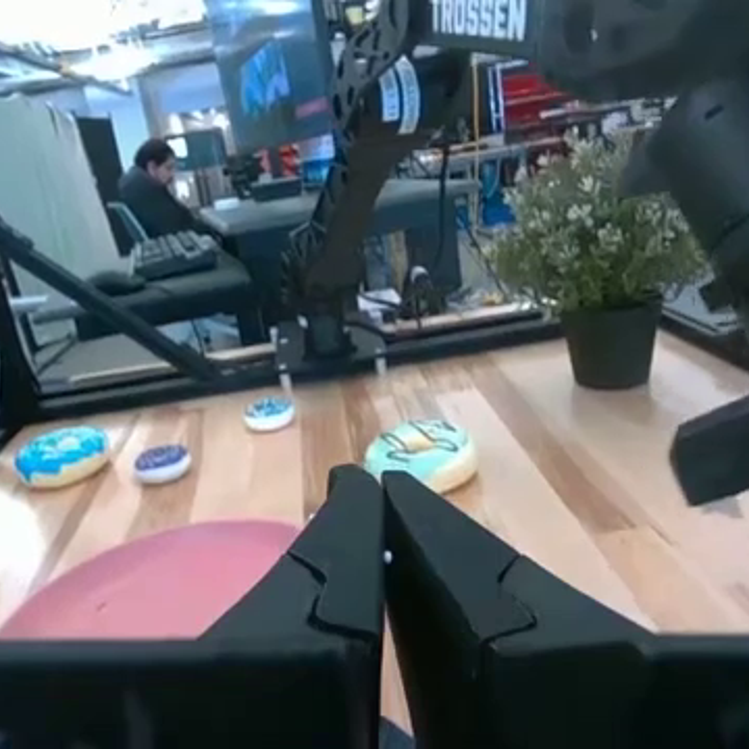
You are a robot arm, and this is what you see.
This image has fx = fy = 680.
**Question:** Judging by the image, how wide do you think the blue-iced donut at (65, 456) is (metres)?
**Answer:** about 0.079 metres

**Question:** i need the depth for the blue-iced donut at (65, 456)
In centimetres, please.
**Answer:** about 60.6 centimetres

